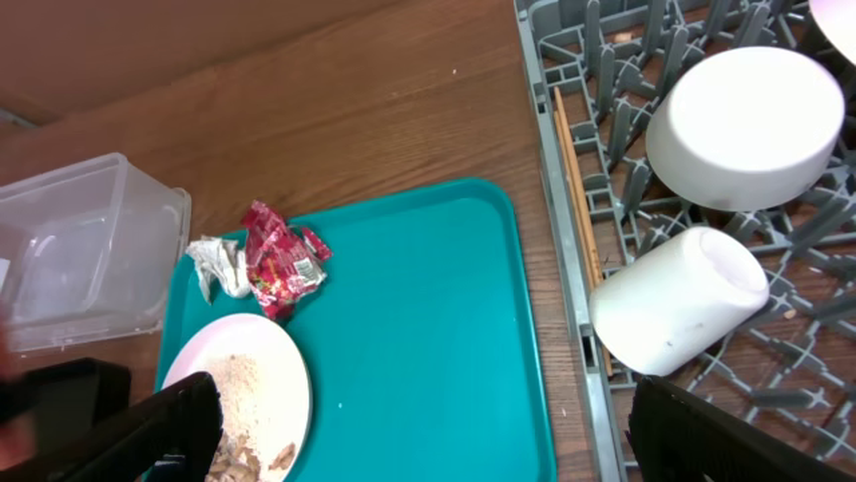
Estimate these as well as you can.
If an object sitting exactly at the photo's centre swapped places with the crinkled red wrapper, which way would that object move, right or left?
Left.
Is `depth(the crinkled red wrapper) - depth(the white cup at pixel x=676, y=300)` negative or positive?
Positive.
Reading the photo right to left like a line of Arabic text, do you come to the crinkled red wrapper after or before the photo's centre?
After.
Which border of the image, right or left, is nearer to the white cup?
Right.
In a right-to-left scan of the image, is the white cup met after or before the midpoint?
Before.
